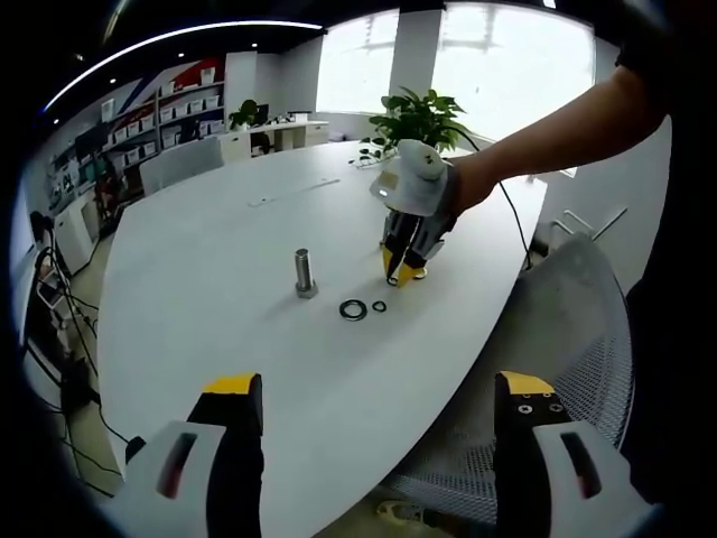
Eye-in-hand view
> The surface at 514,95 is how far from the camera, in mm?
Along the camera's viewing axis, the surface at 514,95 is 1530 millimeters out.
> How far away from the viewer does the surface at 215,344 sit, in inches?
The distance from the camera to the surface at 215,344 is 9.1 inches.
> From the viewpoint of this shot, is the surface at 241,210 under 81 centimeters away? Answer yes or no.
Yes
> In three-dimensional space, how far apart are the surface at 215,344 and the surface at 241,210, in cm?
The distance of the surface at 215,344 from the surface at 241,210 is about 39.0 centimeters.
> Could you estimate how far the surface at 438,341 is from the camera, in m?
Measured from the camera, the surface at 438,341 is 0.273 meters away.
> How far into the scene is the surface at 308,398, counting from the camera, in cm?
The surface at 308,398 sits 20.4 centimeters from the camera.
